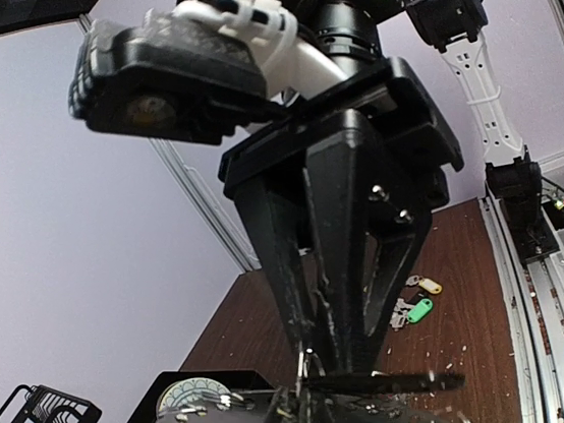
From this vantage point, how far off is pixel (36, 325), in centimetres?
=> 52.2
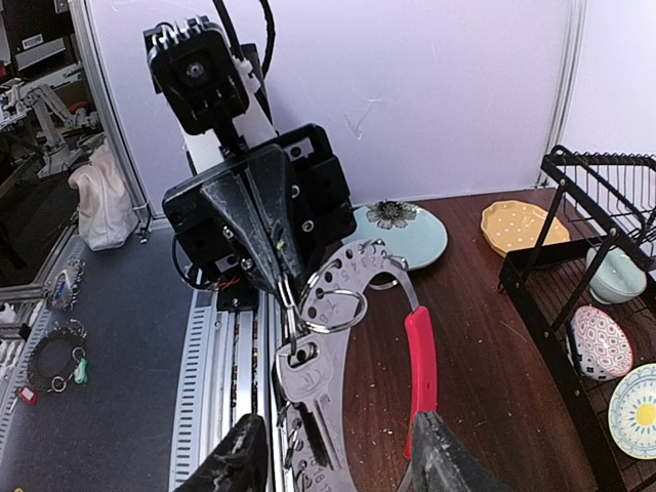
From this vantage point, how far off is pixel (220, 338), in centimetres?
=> 49.7
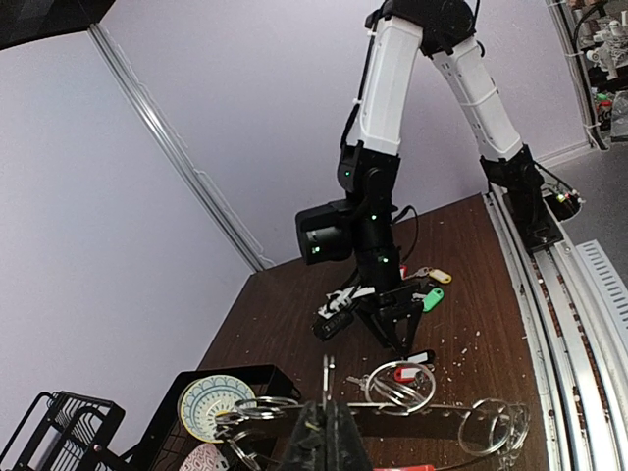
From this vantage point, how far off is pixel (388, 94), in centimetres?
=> 36.6
